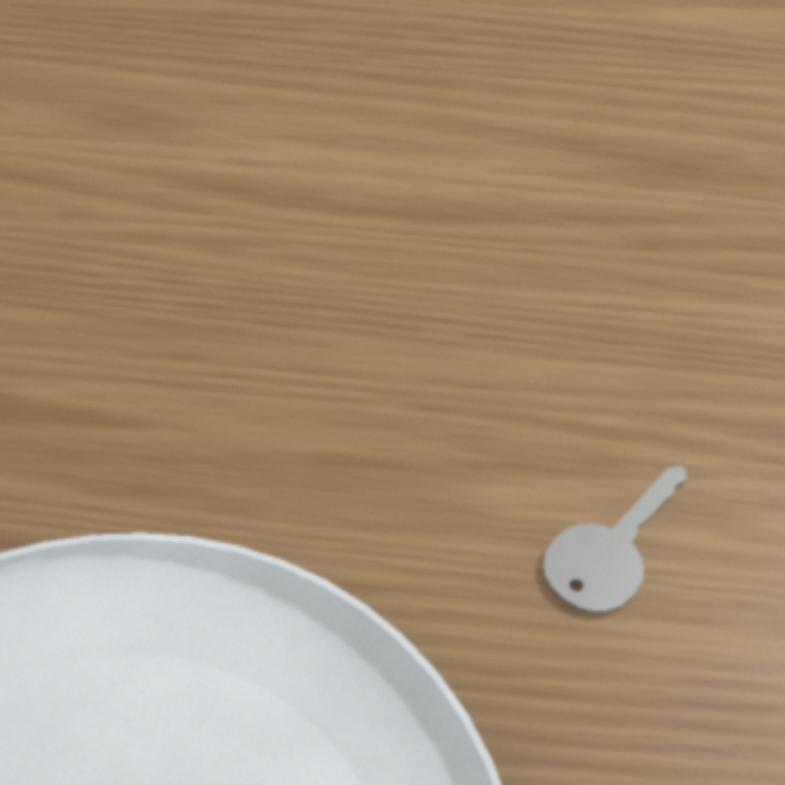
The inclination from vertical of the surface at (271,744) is 90°.
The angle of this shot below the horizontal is 51°.
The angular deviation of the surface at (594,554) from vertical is 90°.
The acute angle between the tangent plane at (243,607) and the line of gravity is 69°.
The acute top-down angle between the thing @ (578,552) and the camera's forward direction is 51°.
